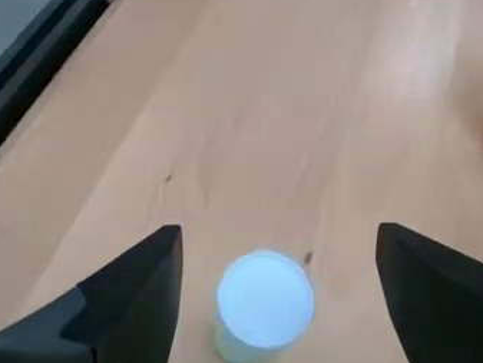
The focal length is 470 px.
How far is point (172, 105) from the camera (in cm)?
22.9
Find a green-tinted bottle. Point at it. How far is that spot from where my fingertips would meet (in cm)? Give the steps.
Where the fingertips would meet: at (289, 247), depth ~ 10.9 cm
Green-tinted bottle: at (264, 304), depth ~ 12.4 cm
Forward = object depth - fingertip depth = 12.4 - 10.9 = 1.5 cm
Right of the fingertips ~ -0.5 cm
Down from the fingertips ~ 1.8 cm
Total distance = sqrt(forward**2 + right**2 + down**2) = sqrt(1.5**2 + (-0.5)**2 + 1.8**2) = 2.4 cm
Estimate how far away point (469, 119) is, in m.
0.24
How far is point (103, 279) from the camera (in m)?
0.08
